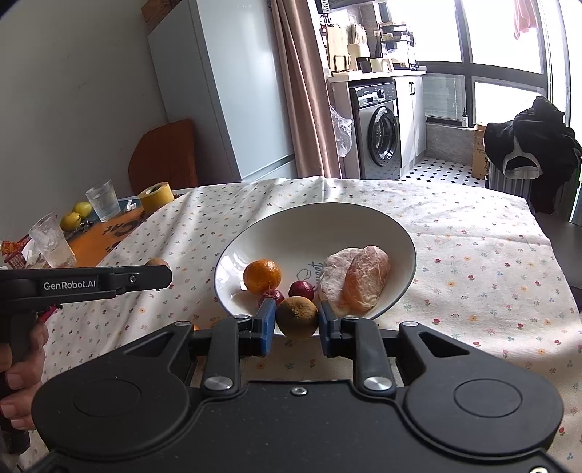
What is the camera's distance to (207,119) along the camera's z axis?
996 millimetres

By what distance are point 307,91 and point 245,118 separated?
13.36 inches

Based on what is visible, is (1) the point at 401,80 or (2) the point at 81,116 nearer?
(2) the point at 81,116

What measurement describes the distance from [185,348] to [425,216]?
36.0 cm

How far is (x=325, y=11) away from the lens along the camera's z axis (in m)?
1.19

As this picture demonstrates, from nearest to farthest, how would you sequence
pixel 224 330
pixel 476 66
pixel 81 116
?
pixel 224 330 → pixel 81 116 → pixel 476 66

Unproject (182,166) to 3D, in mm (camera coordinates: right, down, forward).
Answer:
(-497, -315, 1055)

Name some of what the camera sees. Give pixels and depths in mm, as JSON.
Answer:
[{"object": "floral tablecloth", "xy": [473, 261], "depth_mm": 263}, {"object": "yellow tape roll", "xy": [157, 197], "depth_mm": 544}, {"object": "washing machine", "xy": [377, 127], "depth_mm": 1667}]

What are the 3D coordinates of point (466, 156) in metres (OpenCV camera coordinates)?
(1.607, -0.795, 2.156)

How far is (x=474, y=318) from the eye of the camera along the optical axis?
20.5 centimetres

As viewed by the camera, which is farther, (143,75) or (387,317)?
(143,75)

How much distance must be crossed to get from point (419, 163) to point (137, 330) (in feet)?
8.68

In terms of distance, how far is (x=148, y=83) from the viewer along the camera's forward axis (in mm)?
1079

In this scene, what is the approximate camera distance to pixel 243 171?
1075 mm

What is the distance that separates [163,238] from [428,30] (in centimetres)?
287.6

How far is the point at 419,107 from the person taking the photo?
214.5 cm

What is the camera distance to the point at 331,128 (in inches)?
49.69

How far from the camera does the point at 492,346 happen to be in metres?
0.17
